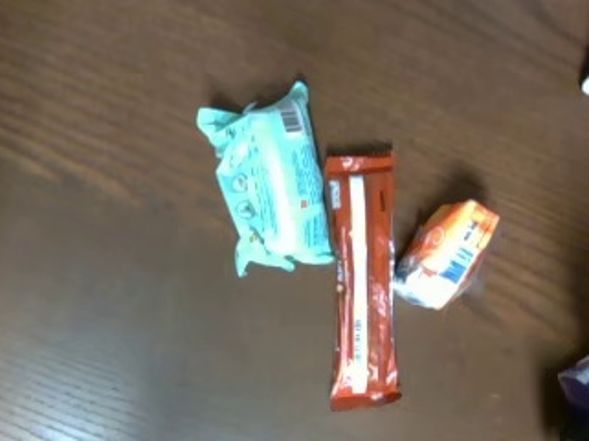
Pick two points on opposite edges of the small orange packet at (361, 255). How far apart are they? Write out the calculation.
Real size ≈ 17.7 cm
Endpoints: (359, 157), (365, 407)
Size in pixels = √((365 − 359)² + (407 − 157)²) = 250 px
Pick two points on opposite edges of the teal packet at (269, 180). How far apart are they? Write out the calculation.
Real size ≈ 6.8 cm
Endpoints: (221, 188), (320, 172)
Size in pixels = √((320 − 221)² + (188 − 172)²) = 100 px
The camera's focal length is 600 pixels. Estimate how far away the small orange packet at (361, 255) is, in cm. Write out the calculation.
Distance from the camera = focal length × real size / size in pixels = 600 × 17.7 / 250 = 42.5 cm
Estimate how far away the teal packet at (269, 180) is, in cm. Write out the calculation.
Distance from the camera = focal length × real size / size in pixels = 600 × 6.8 / 100 = 40.8 cm
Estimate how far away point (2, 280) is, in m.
0.410
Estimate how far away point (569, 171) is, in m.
0.450
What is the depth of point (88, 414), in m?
0.421
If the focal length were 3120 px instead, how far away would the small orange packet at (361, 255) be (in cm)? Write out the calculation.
Distance from the camera = focal length × real size / size in pixels = 3120 × 17.7 / 250 = 220.9 cm
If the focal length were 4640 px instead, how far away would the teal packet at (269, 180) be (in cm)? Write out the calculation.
Distance from the camera = focal length × real size / size in pixels = 4640 × 6.8 / 100 = 315.5 cm
